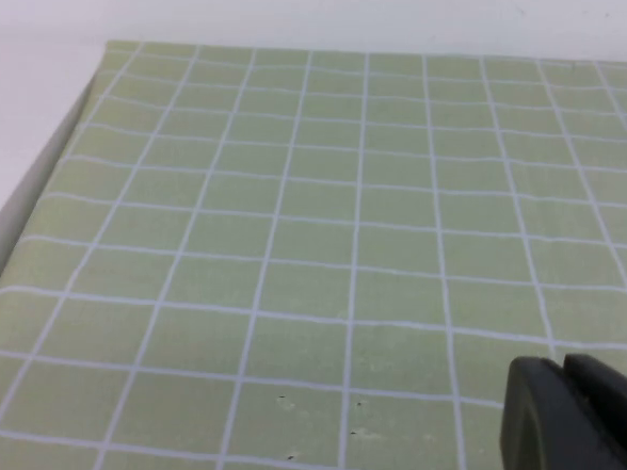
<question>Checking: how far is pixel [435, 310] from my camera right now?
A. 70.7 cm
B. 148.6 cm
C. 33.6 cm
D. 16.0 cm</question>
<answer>C</answer>
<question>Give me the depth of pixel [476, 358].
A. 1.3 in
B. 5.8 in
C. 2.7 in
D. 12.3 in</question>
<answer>D</answer>
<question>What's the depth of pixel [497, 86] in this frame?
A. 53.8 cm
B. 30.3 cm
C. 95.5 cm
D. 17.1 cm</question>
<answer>A</answer>
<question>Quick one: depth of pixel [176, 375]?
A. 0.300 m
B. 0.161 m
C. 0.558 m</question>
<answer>A</answer>
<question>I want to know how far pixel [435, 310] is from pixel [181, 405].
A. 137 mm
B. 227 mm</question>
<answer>A</answer>
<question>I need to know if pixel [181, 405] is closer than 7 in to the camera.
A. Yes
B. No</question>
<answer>B</answer>
